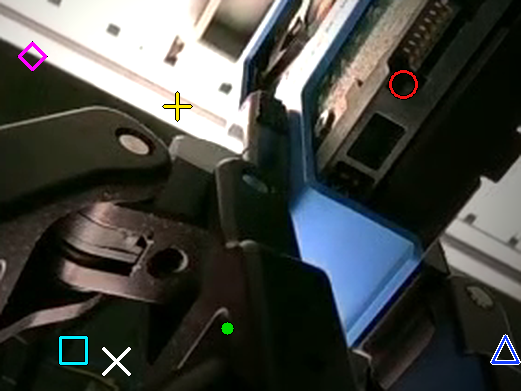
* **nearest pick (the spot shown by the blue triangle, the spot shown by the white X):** The spot shown by the blue triangle
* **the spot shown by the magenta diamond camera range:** 47.2 cm
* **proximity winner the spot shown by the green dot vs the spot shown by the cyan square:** The spot shown by the green dot
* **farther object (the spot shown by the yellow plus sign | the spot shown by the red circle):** The spot shown by the yellow plus sign
